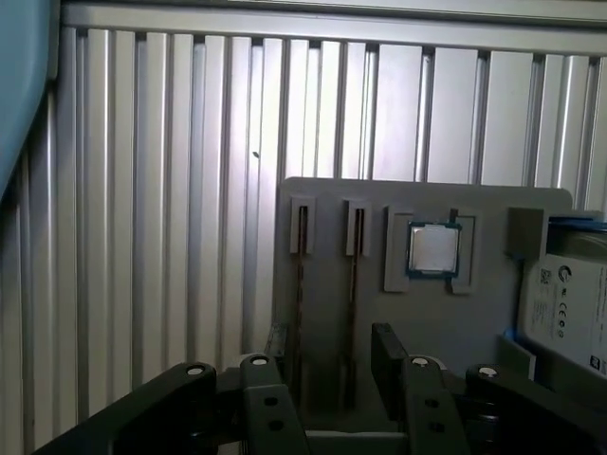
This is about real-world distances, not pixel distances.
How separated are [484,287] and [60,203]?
0.307 meters

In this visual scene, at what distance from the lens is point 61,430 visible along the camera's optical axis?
27.8cm

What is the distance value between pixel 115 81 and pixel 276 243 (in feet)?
0.519

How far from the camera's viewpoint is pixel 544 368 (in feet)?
0.764

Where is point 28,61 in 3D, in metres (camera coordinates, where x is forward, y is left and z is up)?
(0.224, 0.166, 0.103)

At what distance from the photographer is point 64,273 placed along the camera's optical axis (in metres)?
0.268

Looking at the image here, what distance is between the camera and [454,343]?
268 millimetres

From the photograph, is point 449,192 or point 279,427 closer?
point 279,427

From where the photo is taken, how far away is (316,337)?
0.265 m

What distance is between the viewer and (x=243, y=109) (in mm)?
260

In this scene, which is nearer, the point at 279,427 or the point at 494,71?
the point at 279,427

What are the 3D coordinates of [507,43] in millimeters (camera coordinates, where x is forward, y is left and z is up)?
(259, -142, 132)

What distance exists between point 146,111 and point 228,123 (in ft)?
0.188

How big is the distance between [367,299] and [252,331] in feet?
0.284

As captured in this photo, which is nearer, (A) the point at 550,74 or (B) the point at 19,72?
(B) the point at 19,72

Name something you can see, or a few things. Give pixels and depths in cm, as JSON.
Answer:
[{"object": "square silver processor chip", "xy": [433, 248], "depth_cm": 25.1}, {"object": "hard drive", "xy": [569, 303], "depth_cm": 21.6}]

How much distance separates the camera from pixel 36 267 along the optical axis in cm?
26.7

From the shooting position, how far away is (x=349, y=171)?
264mm
